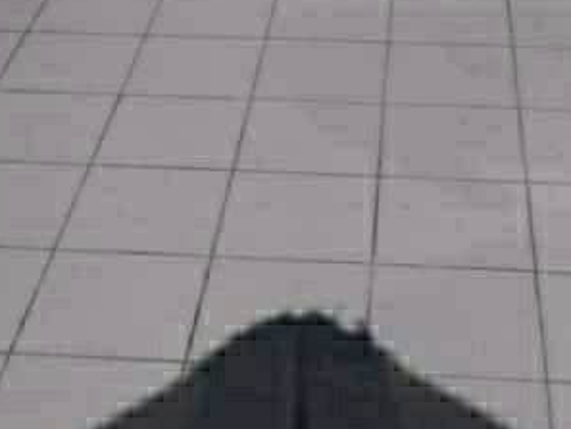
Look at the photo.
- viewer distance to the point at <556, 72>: 2.54 m
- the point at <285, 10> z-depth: 2.80 m
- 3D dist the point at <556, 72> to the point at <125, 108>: 0.85 m
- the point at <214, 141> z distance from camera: 2.37 m
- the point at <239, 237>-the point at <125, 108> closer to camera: the point at <239, 237>
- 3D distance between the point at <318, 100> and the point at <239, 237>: 0.46 m
